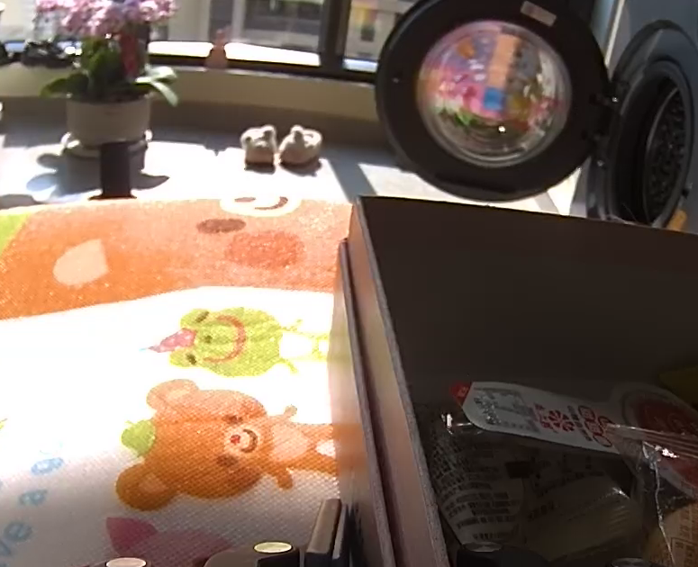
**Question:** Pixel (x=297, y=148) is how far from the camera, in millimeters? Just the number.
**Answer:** 1936

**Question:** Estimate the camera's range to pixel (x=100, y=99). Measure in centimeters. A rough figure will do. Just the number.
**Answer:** 181

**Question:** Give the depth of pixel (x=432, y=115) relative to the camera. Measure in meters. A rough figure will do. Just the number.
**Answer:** 1.45

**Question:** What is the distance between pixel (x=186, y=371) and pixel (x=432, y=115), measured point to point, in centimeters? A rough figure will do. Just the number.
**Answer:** 130

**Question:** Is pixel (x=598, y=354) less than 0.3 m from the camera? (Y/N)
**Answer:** Y.

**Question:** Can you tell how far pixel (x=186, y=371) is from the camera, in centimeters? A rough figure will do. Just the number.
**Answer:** 24

